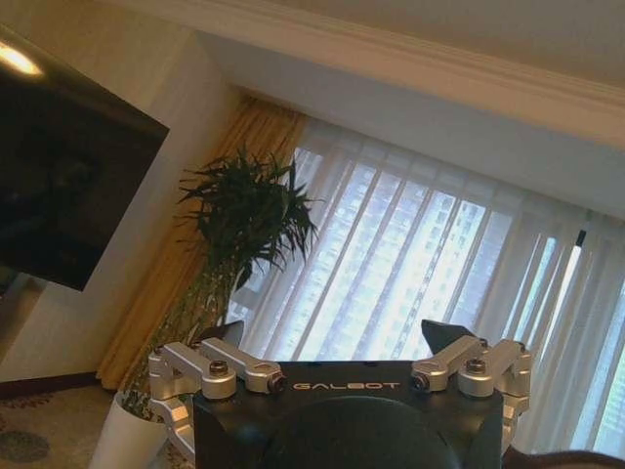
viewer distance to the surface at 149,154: 197 cm
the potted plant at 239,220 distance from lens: 189 cm
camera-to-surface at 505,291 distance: 239 cm
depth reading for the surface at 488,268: 243 cm
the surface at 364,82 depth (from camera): 195 cm
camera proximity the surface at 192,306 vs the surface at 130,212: the surface at 192,306
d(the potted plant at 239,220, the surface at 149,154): 59 cm
